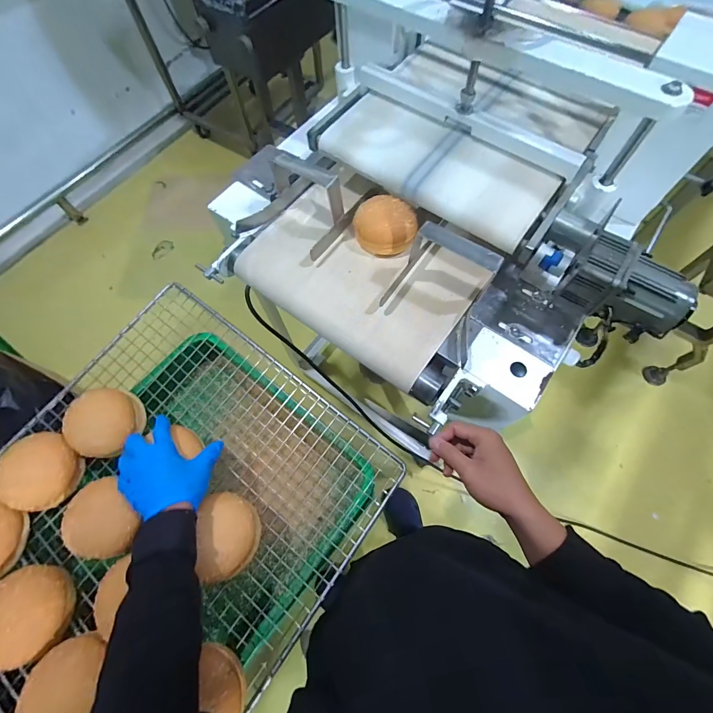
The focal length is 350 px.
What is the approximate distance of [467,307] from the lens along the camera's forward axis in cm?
55.7

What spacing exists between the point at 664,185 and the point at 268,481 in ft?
2.634

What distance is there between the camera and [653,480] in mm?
1368

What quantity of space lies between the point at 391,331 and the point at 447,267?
0.508 ft

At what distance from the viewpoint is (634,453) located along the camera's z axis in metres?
1.376

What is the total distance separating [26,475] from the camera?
0.531m

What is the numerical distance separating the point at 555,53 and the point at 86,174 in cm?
233.6

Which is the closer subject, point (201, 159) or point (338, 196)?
point (338, 196)

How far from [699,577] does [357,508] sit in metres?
1.501

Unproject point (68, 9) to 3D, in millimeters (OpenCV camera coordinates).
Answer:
(-1280, -1549, 1587)

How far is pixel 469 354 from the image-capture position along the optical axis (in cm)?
53.7

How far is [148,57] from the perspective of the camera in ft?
5.917

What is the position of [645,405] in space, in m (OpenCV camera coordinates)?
(1.229, 0.208, 1.462)

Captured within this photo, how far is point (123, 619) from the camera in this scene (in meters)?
0.361

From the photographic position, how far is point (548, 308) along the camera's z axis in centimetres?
55.0

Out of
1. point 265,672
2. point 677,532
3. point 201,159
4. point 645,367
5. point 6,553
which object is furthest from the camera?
point 201,159

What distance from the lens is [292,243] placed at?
25.34 inches

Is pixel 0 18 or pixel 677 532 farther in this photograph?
pixel 0 18

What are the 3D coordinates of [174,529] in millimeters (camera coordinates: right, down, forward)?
(-211, 200, 414)

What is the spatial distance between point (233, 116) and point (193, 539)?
2.315 metres

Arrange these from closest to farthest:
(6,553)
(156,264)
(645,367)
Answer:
(6,553)
(645,367)
(156,264)

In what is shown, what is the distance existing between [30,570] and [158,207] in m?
2.089

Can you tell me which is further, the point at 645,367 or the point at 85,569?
the point at 645,367
